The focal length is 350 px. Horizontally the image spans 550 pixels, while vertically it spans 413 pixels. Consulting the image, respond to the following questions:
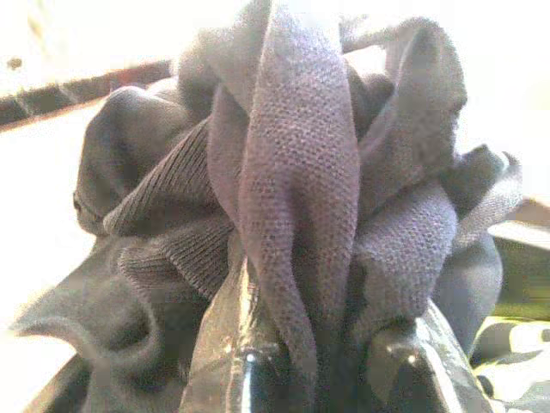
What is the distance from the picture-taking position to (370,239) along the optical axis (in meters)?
0.061

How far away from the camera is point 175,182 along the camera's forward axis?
84 millimetres

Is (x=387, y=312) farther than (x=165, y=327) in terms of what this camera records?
No

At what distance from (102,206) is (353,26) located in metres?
0.084

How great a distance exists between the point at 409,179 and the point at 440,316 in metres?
0.025

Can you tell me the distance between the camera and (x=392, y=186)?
6.5cm

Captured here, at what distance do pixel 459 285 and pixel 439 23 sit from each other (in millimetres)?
64

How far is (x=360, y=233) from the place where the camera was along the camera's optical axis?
0.063 metres

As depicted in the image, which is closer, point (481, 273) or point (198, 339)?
point (198, 339)

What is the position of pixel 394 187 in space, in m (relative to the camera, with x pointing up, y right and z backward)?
(0.003, 0.021, -0.065)

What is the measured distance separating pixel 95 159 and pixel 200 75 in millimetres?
41

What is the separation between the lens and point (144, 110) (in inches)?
3.94

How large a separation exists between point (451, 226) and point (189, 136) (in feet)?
0.196

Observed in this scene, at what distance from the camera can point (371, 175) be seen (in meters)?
0.067

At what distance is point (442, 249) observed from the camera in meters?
0.062

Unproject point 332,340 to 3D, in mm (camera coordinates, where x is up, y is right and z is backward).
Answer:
(-24, 10, -62)

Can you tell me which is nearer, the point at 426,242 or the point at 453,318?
the point at 426,242

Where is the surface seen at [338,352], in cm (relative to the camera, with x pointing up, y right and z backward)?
(-2.7, 1.1, -6.3)

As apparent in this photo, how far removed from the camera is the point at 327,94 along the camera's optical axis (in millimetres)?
60

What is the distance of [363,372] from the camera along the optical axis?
0.063 m
